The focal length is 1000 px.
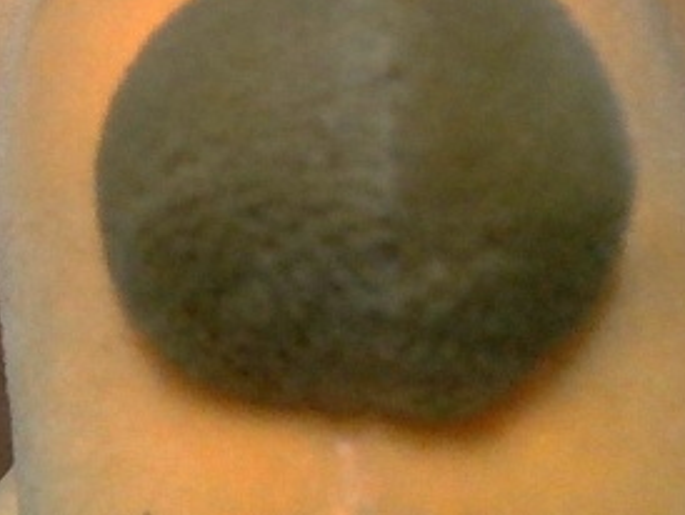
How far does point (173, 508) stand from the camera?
2.20 inches

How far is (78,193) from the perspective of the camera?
59 millimetres

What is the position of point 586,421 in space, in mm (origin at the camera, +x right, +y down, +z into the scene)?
(14, 9, 60)

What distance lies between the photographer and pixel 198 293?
0.178 ft

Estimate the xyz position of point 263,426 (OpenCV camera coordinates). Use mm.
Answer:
(-4, 9, 56)

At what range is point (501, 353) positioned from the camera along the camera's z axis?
56 millimetres

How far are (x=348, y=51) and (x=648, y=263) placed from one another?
23 millimetres

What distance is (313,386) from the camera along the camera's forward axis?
0.055 m

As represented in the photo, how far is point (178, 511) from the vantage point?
0.183ft

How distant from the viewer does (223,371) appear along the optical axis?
5.5 cm

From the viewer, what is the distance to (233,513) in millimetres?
55

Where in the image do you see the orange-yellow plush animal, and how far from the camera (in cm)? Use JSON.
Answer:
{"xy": [356, 161], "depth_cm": 5.2}
